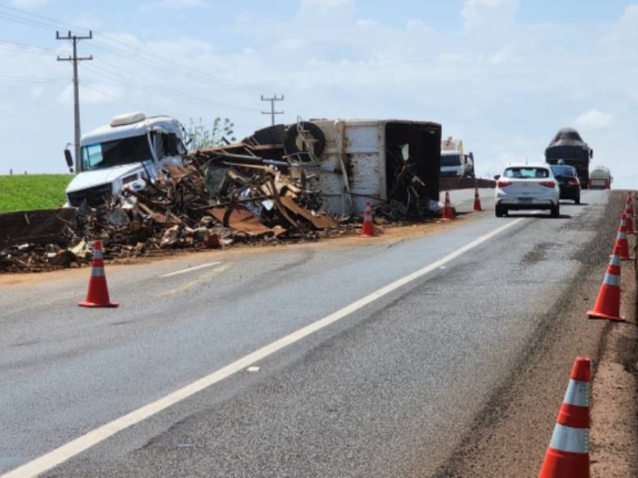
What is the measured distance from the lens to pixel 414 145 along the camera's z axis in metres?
30.8

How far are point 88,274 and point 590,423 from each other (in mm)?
11929

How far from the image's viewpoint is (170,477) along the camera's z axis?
5819mm

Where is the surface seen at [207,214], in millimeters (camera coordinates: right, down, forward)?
(-2616, -569, 25294)

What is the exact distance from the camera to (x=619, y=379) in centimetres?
888

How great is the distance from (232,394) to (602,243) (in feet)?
51.6

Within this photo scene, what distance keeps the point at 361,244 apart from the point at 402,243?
0.97 meters

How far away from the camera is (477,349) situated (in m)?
9.91

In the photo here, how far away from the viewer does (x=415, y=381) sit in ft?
27.8

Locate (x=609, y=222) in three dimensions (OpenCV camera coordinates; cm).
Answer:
(799, -47, 2962)

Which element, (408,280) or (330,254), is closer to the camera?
(408,280)

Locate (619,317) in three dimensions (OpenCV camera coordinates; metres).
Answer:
(3.39, 0.89, 12.12)

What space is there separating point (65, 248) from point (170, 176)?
18.1 ft

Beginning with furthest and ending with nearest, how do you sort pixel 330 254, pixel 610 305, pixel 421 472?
pixel 330 254 > pixel 610 305 > pixel 421 472

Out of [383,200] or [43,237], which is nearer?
[43,237]

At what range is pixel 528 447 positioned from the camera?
655 centimetres

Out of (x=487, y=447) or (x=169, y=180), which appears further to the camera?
(x=169, y=180)

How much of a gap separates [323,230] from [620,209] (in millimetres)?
15136

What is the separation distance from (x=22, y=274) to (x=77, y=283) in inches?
99.0

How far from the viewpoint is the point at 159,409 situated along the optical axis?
7479mm

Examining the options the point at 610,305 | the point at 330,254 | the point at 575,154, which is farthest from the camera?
the point at 575,154

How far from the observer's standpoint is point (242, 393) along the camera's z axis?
314 inches

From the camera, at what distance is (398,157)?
3013 centimetres
